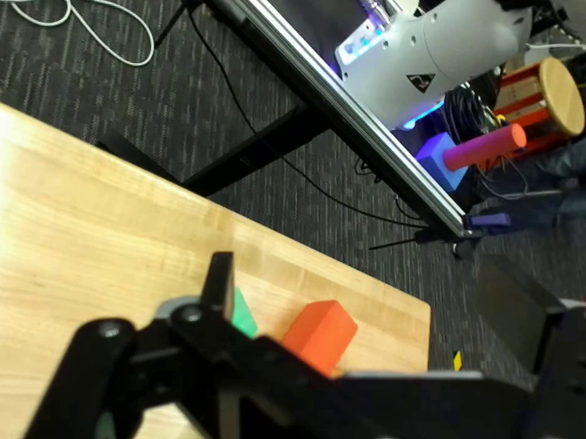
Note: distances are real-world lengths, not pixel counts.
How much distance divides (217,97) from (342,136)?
1.044 meters

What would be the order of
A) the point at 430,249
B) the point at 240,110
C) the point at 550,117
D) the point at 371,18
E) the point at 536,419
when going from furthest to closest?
the point at 430,249 → the point at 550,117 → the point at 240,110 → the point at 371,18 → the point at 536,419

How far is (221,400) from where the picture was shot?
95 millimetres

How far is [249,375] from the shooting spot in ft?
0.279

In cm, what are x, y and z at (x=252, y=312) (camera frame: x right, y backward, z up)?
(-3.6, -38.8, -8.1)

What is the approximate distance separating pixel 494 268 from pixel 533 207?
7.290 ft

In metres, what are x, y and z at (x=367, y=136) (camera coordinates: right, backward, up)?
(0.114, -0.694, 0.128)

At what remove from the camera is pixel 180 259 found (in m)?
0.359

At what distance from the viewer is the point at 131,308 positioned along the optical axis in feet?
1.073

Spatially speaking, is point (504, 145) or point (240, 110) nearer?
point (504, 145)

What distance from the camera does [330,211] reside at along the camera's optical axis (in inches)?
73.78

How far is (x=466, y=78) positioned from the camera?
22.77 inches

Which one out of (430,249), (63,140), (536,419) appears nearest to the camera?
(536,419)

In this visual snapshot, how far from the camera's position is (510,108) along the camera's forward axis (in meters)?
2.141

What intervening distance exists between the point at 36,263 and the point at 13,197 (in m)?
0.047

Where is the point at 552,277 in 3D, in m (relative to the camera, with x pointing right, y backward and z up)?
(1.616, -2.869, -0.365)

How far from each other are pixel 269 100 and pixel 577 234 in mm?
2634

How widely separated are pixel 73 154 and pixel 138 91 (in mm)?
1237

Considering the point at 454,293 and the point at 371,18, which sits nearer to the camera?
the point at 371,18

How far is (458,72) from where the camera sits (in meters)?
0.572

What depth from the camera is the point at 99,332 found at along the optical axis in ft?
0.330

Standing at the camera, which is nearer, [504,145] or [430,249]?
[504,145]

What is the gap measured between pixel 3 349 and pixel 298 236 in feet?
4.894
